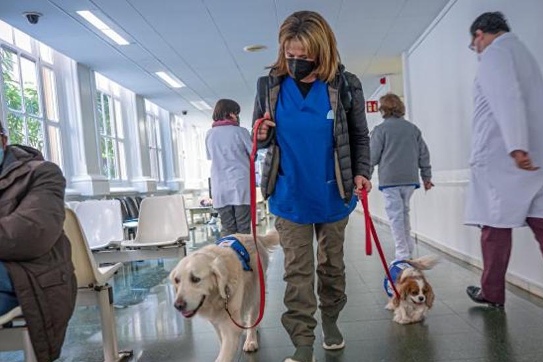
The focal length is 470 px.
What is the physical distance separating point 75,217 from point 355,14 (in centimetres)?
475

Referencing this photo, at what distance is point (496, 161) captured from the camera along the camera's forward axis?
2.72 meters

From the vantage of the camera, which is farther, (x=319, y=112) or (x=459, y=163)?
(x=459, y=163)

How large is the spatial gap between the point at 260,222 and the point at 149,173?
3.03m

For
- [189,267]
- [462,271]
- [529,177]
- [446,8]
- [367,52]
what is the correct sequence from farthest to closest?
[367,52]
[446,8]
[462,271]
[529,177]
[189,267]

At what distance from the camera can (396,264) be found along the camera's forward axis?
10.5 feet

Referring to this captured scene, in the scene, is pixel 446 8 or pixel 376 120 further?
pixel 376 120

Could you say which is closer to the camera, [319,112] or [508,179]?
[319,112]

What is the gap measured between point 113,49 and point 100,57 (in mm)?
674

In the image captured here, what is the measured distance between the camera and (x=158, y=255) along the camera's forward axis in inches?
158

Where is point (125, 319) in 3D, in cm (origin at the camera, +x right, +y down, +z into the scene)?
(-108, 103, 356)

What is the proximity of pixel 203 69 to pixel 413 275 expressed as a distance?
22.4 ft

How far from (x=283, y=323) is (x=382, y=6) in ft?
15.3

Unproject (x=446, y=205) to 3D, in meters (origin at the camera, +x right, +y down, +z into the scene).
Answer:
(2.07, 0.29, 5.48)

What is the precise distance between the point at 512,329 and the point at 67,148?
25.1 ft

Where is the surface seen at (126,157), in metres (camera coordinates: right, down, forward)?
(-3.41, -0.53, 11.48)

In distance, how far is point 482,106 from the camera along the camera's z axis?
282 centimetres

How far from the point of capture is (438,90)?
5.69 metres

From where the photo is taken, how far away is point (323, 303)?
2390 millimetres

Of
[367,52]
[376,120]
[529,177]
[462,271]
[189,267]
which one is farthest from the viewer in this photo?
[376,120]

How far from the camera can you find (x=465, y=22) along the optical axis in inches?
191

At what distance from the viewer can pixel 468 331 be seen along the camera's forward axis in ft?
8.60

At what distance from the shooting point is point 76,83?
27.2 ft
